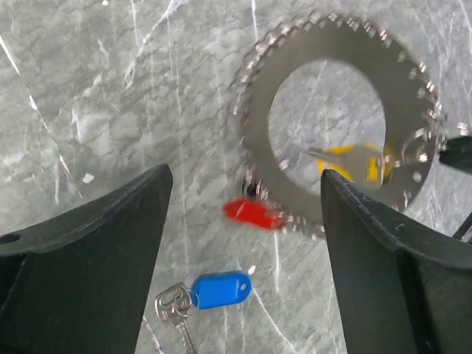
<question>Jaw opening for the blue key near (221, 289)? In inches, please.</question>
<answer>roughly 0.9in</answer>
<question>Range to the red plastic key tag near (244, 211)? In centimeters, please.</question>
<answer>Somewhere near 27.9cm.</answer>
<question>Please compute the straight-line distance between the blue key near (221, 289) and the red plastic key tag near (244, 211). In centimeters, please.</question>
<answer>I'd say 5.9cm.</answer>
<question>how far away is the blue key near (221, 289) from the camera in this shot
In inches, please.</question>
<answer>Estimated at 10.6in.</answer>
